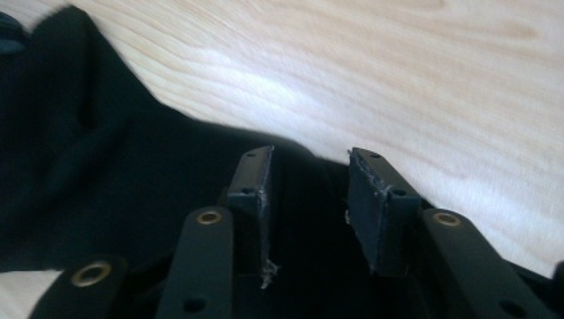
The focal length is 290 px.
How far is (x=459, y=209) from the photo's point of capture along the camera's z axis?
0.133 meters

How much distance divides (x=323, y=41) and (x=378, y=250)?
130 millimetres

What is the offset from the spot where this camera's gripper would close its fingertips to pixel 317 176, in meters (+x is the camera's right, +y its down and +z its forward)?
(0.007, 0.001, 0.016)

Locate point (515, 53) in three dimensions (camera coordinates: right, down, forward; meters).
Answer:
(0.127, -0.057, 0.156)

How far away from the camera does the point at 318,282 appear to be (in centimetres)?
10.4

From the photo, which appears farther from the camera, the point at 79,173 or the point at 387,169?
the point at 79,173

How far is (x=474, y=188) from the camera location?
136mm

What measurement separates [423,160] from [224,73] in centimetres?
11.7

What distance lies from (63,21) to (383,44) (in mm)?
185

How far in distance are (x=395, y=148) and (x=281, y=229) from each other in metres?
0.072

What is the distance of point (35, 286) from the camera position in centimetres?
12.8

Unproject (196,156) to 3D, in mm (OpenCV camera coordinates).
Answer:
(-41, -1, 139)

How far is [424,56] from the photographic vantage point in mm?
160

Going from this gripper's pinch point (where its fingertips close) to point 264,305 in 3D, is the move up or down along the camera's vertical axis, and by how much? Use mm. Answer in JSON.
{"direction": "down", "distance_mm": 47}

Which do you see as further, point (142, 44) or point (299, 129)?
point (142, 44)

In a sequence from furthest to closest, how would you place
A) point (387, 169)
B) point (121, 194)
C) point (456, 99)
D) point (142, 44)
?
1. point (142, 44)
2. point (456, 99)
3. point (121, 194)
4. point (387, 169)

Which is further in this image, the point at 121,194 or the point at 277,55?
the point at 277,55

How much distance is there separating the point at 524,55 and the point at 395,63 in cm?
6.8

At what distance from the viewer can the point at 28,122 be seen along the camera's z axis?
0.136 m

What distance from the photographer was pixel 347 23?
6.71 inches

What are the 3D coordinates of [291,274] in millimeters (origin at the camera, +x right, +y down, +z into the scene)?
(4, 43, 107)

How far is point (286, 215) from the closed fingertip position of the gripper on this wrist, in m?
0.020

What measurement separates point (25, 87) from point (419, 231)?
0.181 meters

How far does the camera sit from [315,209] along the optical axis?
0.120m

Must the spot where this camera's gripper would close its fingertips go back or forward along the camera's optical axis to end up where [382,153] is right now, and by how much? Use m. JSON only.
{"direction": "forward", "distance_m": 0.032}

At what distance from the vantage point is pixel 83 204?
0.126 meters

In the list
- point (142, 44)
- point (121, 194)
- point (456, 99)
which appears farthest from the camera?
point (142, 44)
